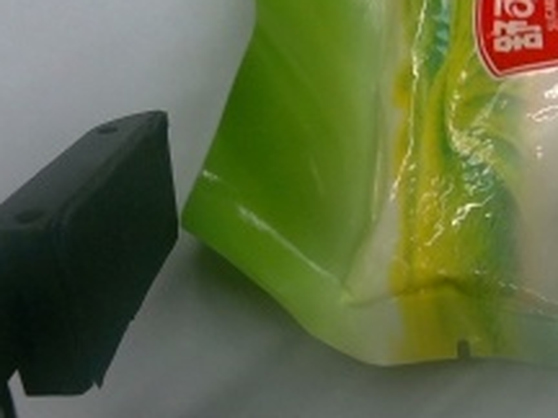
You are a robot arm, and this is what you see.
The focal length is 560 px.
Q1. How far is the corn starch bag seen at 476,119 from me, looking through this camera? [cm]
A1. 9.6 centimetres.

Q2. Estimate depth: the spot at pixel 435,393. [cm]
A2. It's roughly 10.4 centimetres from the lens.

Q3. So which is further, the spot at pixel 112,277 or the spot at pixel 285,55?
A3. That would be the spot at pixel 285,55.

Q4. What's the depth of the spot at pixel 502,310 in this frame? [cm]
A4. Depth: 9.3 centimetres.

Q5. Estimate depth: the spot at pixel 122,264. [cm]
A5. It's about 8.5 centimetres away.

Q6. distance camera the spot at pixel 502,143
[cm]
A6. About 9.4 centimetres from the camera.

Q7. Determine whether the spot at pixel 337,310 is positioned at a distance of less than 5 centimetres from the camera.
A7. No

